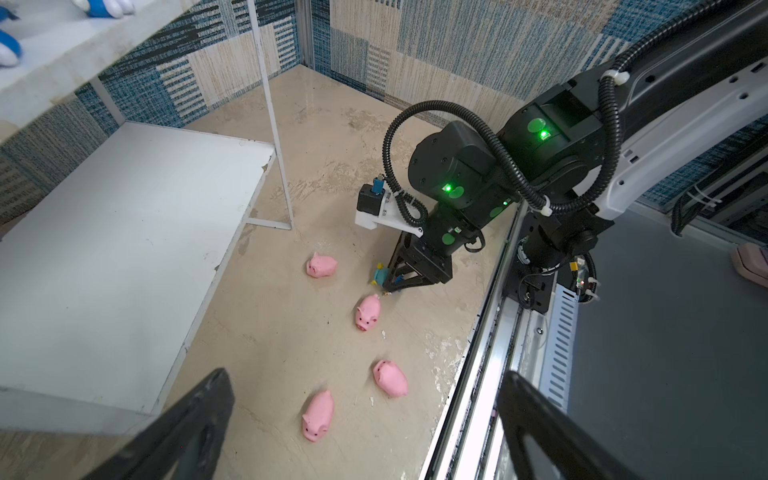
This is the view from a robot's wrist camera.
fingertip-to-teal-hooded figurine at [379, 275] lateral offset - right 2.0 cm
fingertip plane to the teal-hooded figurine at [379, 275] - 28.3 cm
